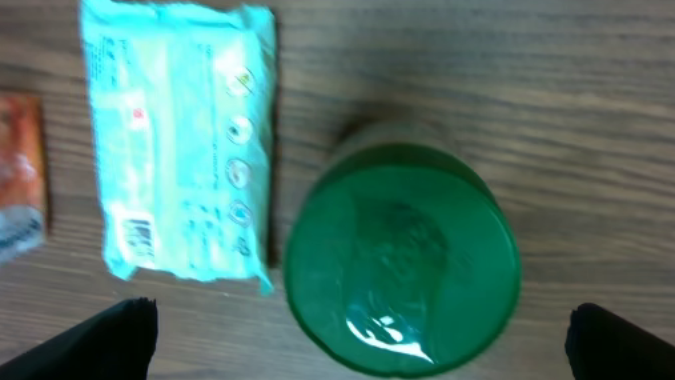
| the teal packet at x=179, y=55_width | 73 millimeters |
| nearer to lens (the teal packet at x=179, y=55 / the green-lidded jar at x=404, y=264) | The green-lidded jar |
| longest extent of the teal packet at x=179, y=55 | 118 millimeters |
